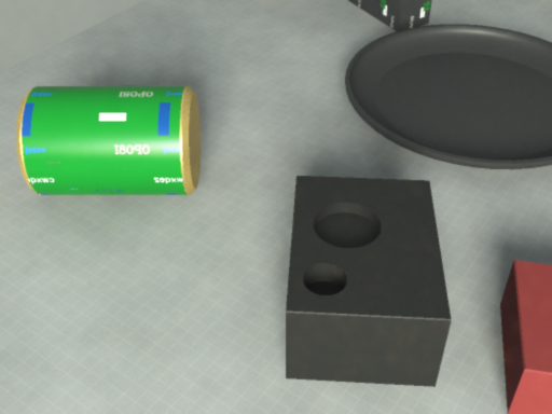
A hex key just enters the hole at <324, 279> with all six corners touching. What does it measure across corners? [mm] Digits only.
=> 23
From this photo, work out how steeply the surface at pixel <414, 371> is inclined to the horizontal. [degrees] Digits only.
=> 90
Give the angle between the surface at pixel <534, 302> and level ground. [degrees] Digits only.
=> 0
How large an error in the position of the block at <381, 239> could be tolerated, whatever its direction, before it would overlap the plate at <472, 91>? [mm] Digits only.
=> 78
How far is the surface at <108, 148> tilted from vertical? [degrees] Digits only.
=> 28
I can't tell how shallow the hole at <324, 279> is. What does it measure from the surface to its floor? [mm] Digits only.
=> 14
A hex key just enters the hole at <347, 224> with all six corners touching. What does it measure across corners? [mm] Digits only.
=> 37
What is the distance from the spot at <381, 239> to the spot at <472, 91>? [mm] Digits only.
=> 264
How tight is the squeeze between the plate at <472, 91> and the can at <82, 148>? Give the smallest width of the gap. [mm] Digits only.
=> 123
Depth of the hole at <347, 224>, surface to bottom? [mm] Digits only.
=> 8
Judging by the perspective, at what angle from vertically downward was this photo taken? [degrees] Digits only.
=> 49
